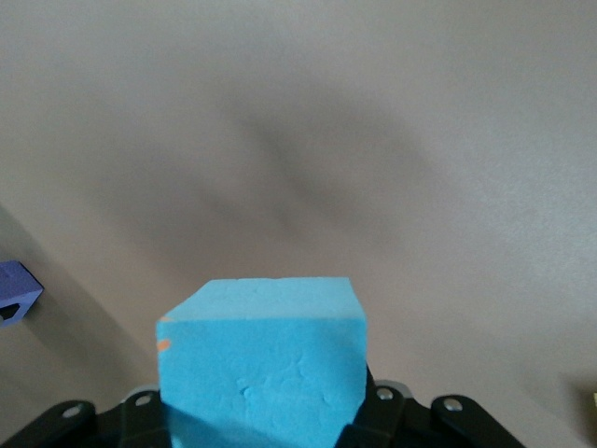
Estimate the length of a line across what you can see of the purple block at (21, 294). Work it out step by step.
Actual size: about 7.1 cm
Endpoints: (21, 265), (21, 318)
Size in the image = 318 - 265 = 53 px
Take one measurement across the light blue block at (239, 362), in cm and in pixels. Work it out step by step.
Actual size: about 6.0 cm
Endpoints: (159, 362), (366, 362)
Size in the image = 366 - 159 = 207 px
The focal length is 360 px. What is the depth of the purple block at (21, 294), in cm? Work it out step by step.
Distance = focal length * actual size / size in the image = 360 * 7.1 / 53 = 48.2 cm
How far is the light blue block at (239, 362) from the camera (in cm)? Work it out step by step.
Distance = focal length * actual size / size in the image = 360 * 6.0 / 207 = 10.4 cm
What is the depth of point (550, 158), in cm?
27.2
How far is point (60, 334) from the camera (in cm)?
47.9
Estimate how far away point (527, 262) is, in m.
0.290
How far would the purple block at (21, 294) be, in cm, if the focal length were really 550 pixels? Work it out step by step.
Distance = focal length * actual size / size in the image = 550 * 7.1 / 53 = 73.7 cm
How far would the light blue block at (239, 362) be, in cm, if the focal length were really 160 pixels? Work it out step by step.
Distance = focal length * actual size / size in the image = 160 * 6.0 / 207 = 4.6 cm
